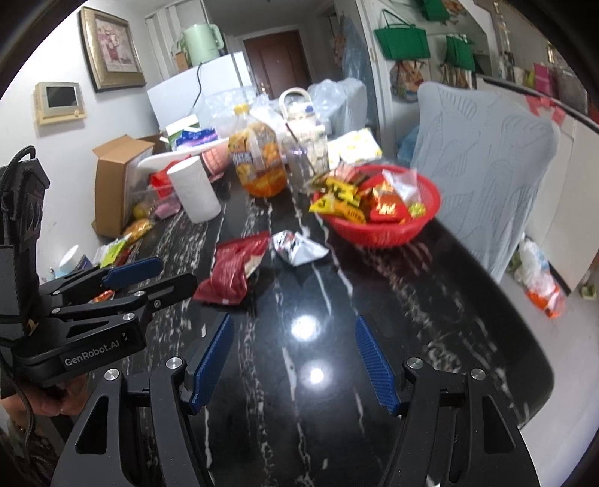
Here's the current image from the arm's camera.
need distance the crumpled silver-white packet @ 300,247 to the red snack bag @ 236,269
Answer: Looks like 8.2cm.
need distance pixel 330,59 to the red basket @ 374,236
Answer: Looks like 330.4cm.
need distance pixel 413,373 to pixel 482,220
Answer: Looks like 52.0cm.
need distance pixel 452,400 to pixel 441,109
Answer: Looks like 68.1cm.
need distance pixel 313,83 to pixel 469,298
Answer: Looks like 400.4cm.
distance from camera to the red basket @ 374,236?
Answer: About 25.5cm from the camera.
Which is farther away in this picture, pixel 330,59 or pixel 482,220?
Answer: Pixel 330,59 is the farther one.
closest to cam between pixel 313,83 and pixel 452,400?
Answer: Pixel 452,400 is closer to the camera.
